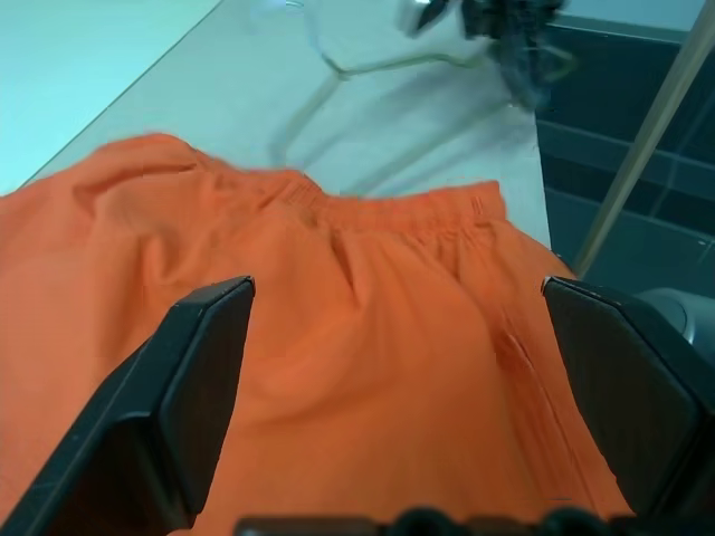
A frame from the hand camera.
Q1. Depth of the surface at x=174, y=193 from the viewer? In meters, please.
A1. 0.28

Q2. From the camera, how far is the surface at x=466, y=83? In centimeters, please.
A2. 41

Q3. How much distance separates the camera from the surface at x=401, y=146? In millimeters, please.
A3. 352

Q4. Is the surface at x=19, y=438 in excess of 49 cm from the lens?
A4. no

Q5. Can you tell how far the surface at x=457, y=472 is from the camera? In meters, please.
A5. 0.19

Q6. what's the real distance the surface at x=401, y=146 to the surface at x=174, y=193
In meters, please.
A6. 0.18

